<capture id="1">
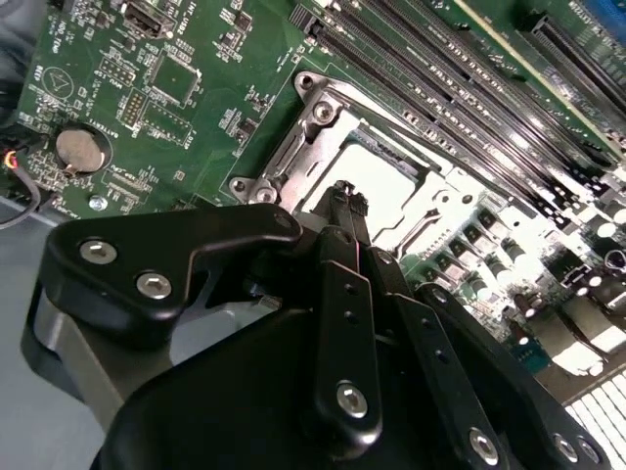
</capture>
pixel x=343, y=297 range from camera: 9 cm
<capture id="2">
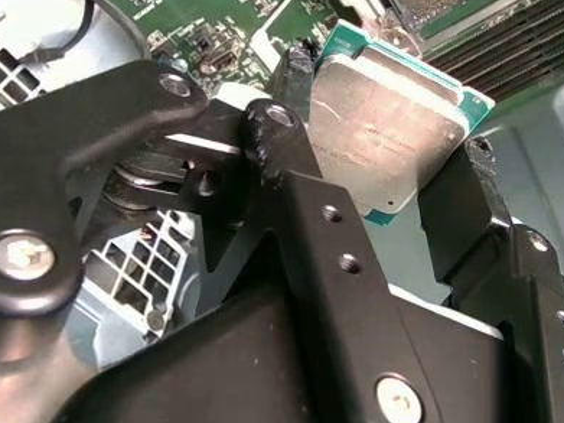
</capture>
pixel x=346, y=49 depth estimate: 14 cm
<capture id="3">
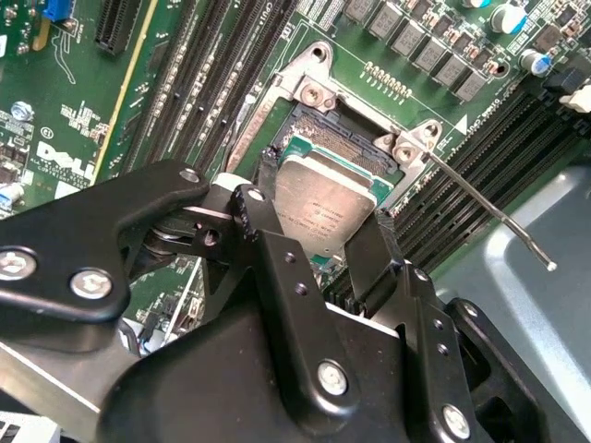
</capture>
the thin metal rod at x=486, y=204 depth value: 12 cm
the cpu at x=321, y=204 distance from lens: 15 cm
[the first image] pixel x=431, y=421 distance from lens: 7 cm
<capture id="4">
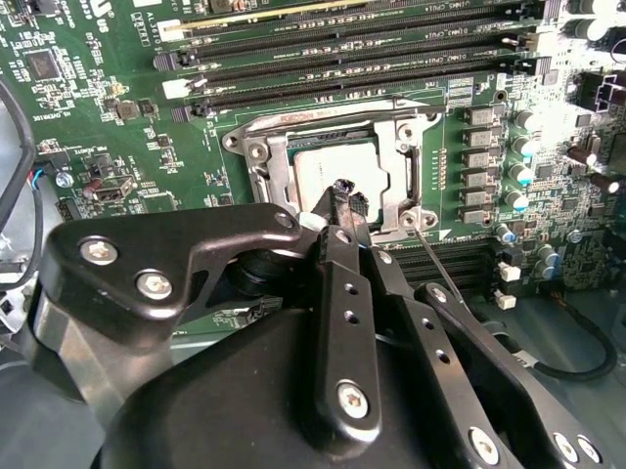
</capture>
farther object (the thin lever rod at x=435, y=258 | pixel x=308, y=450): the thin lever rod at x=435, y=258
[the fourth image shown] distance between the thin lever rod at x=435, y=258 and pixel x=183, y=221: 15 cm
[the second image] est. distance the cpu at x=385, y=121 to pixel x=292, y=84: 3 cm
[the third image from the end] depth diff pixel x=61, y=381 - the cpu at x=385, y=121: -7 cm
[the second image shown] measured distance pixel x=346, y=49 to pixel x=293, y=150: 4 cm
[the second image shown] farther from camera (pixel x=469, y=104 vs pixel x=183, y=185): pixel x=469, y=104
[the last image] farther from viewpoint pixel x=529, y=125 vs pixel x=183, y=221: pixel x=529, y=125
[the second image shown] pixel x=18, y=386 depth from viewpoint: 7 cm
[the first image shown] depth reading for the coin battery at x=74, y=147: 17 cm
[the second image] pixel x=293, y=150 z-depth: 11 cm
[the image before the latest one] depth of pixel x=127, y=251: 9 cm
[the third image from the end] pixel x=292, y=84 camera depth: 13 cm
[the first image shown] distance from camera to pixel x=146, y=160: 18 cm
